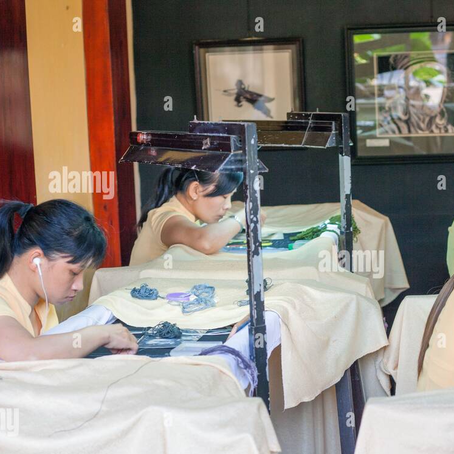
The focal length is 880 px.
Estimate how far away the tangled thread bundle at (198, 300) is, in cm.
255.3
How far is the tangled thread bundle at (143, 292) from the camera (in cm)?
260.2
